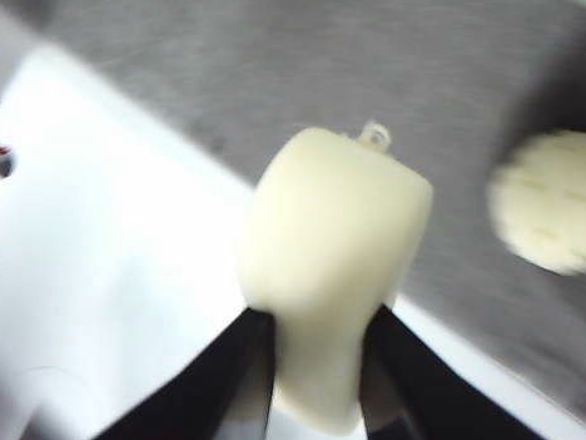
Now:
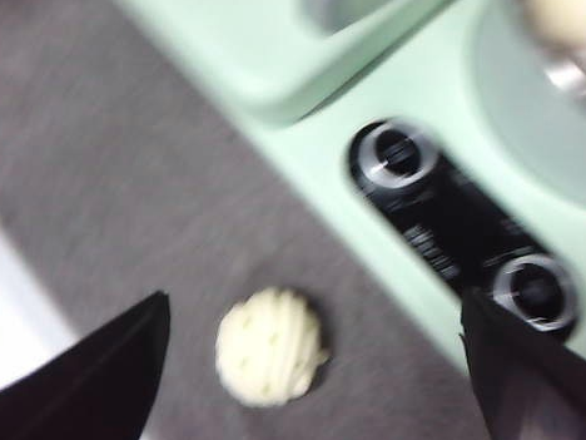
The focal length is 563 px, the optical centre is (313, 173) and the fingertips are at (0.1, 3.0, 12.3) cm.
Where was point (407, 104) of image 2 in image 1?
out of view
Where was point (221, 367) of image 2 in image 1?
[509, 237]
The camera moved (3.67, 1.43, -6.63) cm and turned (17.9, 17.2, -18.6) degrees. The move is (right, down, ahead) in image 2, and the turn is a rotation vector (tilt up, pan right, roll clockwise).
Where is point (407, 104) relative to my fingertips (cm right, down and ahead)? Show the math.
Same point in image 1: out of view, so can't triangulate
Estimated depth ≈ 29.1 cm
Right of the camera = (x − centre x) × depth / focal length = (407 − 313) × 29.1 / 563 = 4.9 cm
Down from the camera = (y − centre y) × depth / focal length = (104 − 173) × 29.1 / 563 = -3.6 cm
Offset = (right, down, depth) − fingertips = (4.9, -3.6, 29.1) − (0.1, 3.0, 12.3) = (4.8, -6.6, 16.8) cm
Would the fingertips close on that exact spot? no
